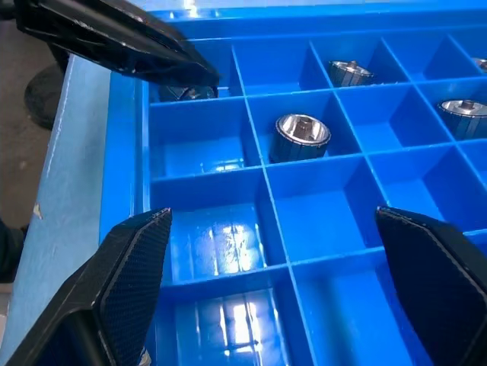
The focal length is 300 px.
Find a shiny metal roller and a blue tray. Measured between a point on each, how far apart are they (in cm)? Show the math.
Shiny metal roller: at (301, 137), depth ≈ 17.6 cm
Blue tray: at (276, 278), depth ≈ 12.7 cm
Offset across the image ≈ 7.0 cm
Depth offset = 17.6 - 12.7 = 4.9 cm
Straight-line distance = √(offset across the image² + depth offset²) = √(7.0² + 4.9²) = 8.5 cm
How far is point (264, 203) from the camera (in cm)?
15.2
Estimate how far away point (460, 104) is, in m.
0.192
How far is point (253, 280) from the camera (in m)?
0.124
